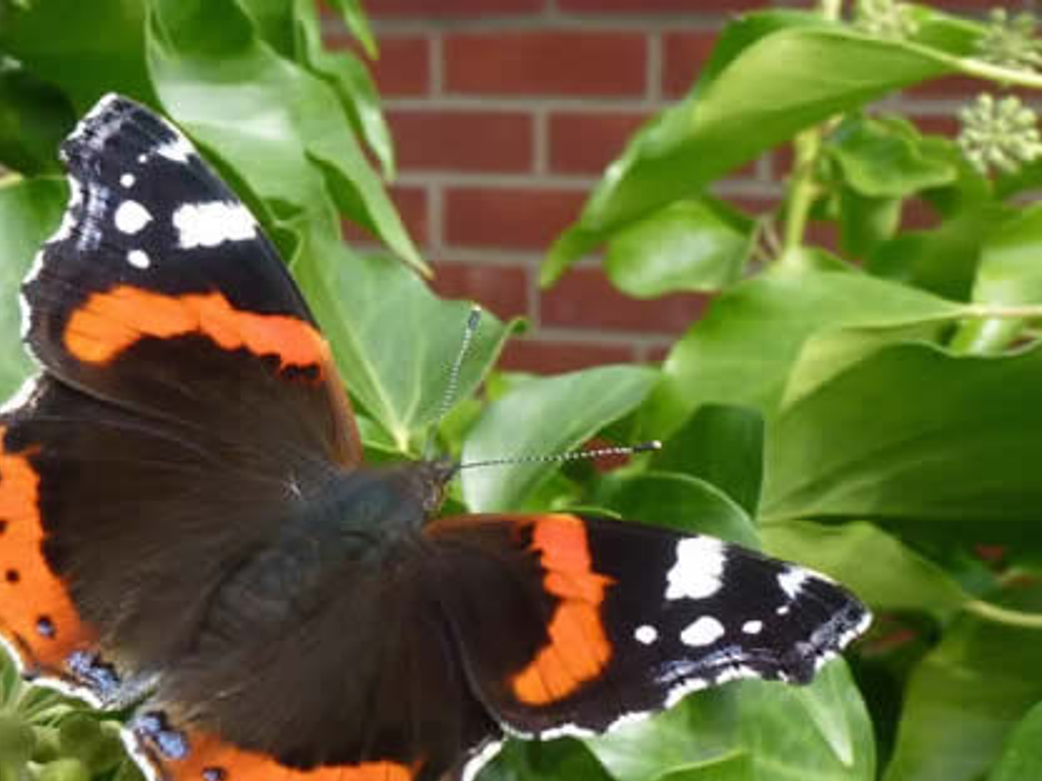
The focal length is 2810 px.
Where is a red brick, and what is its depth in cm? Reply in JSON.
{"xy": [544, 63], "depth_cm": 301.5}
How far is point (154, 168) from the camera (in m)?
1.105
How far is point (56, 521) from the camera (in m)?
1.095
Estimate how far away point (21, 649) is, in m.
1.001
